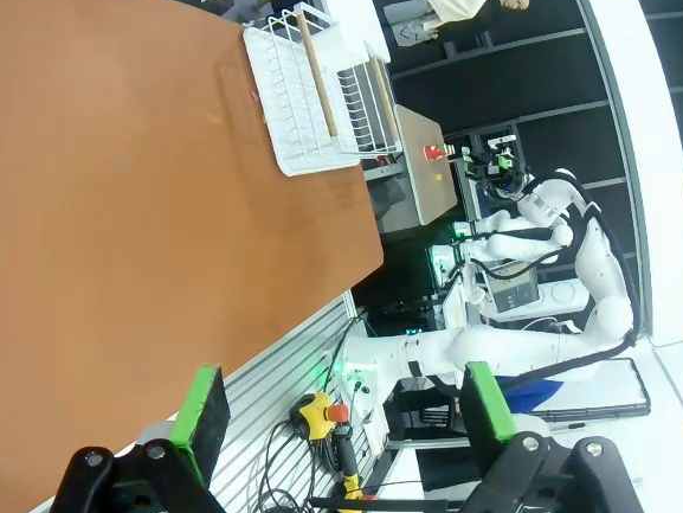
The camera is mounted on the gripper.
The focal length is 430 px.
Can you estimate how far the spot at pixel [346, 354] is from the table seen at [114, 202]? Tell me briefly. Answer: distance from the table seen at [114, 202] to the spot at pixel [346, 354] is roughly 73.8 centimetres
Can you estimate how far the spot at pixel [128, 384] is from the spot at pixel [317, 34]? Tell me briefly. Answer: distance from the spot at pixel [317, 34] to the spot at pixel [128, 384] is roughly 80.5 centimetres
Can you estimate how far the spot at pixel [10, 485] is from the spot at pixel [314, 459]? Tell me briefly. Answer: distance from the spot at pixel [314, 459] to the spot at pixel [10, 485] is roughly 69.0 centimetres
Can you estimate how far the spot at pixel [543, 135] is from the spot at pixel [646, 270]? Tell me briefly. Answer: distance from the spot at pixel [646, 270] to the spot at pixel [543, 135] is roughly 186.4 centimetres
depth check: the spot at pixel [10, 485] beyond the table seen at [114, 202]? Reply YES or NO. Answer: NO
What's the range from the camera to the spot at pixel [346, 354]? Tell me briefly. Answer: The spot at pixel [346, 354] has a depth from the camera of 105.9 centimetres.
